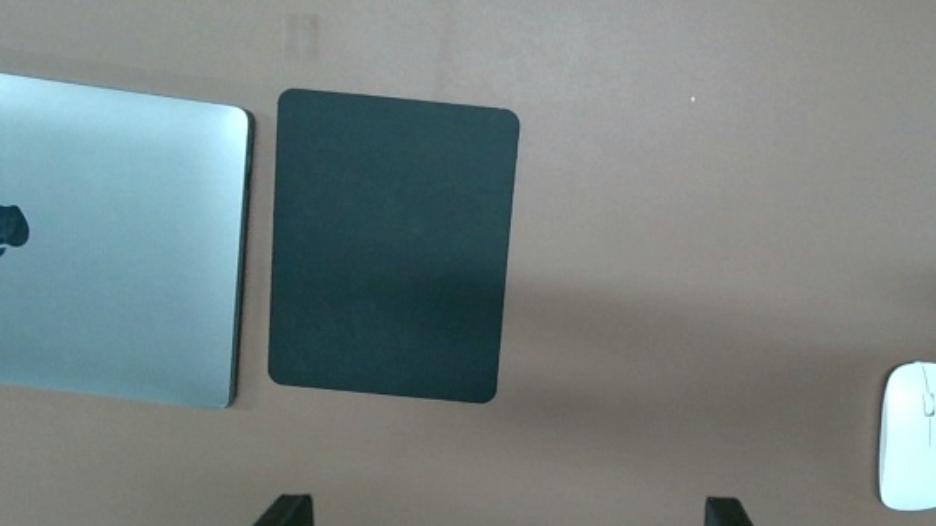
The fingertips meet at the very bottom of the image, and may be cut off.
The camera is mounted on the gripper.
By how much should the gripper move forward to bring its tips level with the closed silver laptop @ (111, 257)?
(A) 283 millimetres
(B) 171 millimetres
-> A
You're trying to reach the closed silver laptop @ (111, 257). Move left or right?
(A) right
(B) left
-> B
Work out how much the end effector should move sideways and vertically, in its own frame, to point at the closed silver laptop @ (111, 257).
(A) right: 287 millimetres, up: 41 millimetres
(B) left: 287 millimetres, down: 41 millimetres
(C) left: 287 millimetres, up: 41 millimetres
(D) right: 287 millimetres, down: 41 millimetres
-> C
